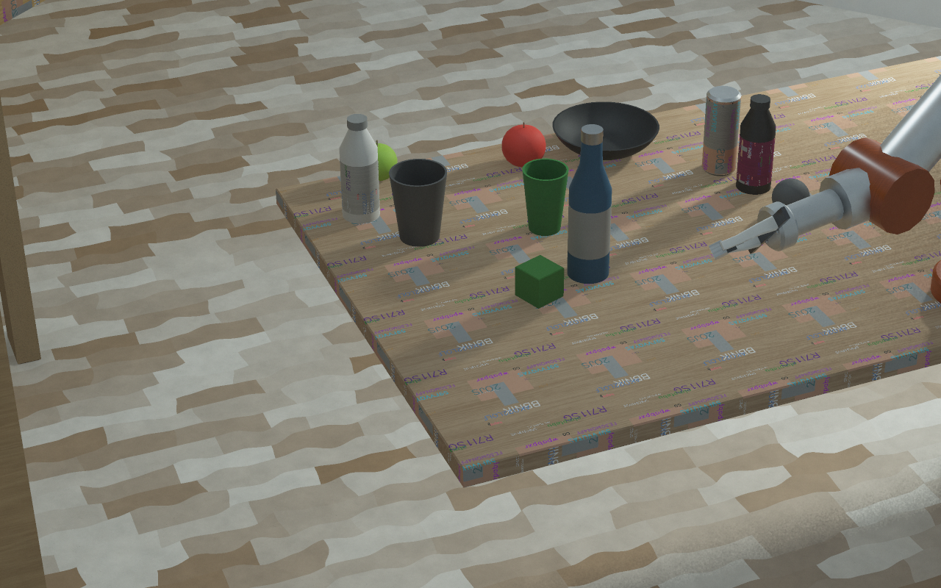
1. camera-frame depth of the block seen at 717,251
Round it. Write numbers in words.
Two hundred thirty-three centimetres.
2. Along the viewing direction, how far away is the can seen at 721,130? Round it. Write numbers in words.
Two hundred ninety-one centimetres.
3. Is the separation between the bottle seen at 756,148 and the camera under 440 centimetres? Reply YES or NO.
YES.
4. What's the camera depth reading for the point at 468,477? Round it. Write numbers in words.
Two hundred thirty-four centimetres.
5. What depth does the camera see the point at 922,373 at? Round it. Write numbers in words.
Four hundred five centimetres.
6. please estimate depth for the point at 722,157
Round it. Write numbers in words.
Two hundred ninety-three centimetres.
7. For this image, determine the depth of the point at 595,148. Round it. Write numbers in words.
Two hundred fifty-nine centimetres.
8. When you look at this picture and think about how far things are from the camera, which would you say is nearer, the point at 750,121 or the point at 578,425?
The point at 578,425.
